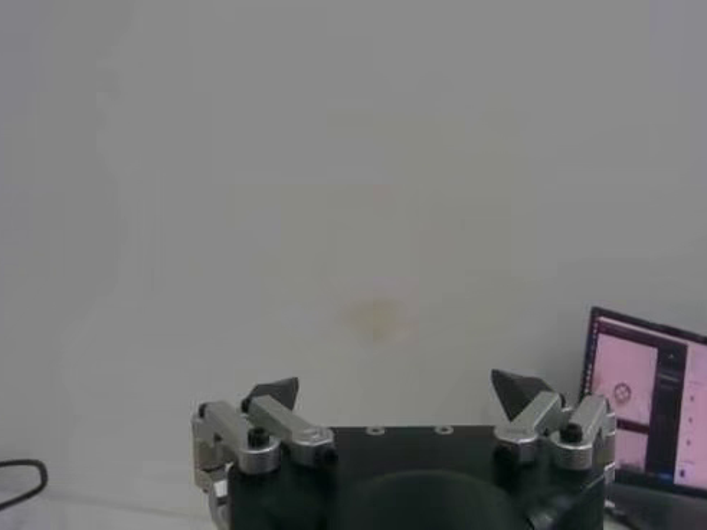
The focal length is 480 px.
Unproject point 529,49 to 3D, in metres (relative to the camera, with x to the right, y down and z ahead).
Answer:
(0.283, -0.346, 0.752)

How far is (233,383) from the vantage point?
671 millimetres

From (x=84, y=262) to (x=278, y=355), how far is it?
28.8 cm

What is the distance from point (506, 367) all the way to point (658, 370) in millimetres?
230

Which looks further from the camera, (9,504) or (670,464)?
(670,464)

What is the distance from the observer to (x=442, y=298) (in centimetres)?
72.9

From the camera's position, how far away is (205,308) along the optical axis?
0.67 m

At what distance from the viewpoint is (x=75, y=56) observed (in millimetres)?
651

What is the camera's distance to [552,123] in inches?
30.03

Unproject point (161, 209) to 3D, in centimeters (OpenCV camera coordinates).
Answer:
(-26.1, -7.5, 66.1)

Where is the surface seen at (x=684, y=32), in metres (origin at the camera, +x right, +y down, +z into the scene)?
(0.579, -0.406, 0.800)

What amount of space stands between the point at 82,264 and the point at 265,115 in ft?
1.05

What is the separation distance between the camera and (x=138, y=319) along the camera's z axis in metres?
0.65

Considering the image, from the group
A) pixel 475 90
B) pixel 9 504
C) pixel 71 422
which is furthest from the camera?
pixel 475 90

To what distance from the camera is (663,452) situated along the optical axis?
2.246ft

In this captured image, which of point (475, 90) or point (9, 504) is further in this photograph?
point (475, 90)

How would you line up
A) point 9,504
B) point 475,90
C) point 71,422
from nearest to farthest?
point 9,504 → point 71,422 → point 475,90

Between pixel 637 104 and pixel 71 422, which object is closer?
pixel 71 422

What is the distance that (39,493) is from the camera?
614mm

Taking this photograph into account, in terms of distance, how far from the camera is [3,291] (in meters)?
0.65

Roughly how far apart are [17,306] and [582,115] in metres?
0.89

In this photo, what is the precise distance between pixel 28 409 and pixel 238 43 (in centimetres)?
56.6

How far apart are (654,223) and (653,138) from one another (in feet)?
0.48
